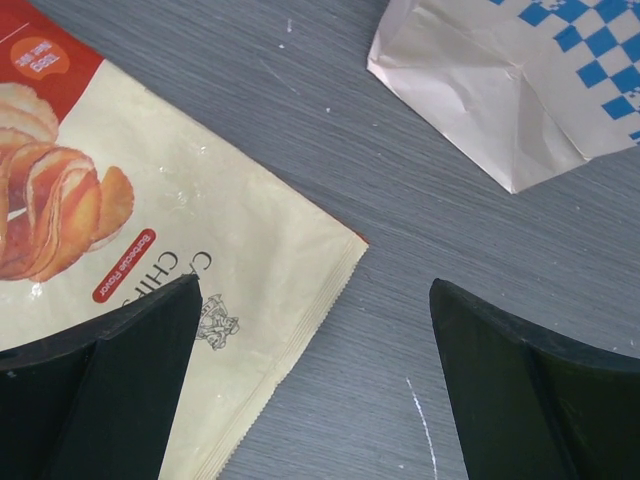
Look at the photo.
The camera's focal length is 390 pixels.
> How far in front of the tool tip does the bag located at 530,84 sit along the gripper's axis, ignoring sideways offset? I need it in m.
0.14 metres
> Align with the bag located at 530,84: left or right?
right
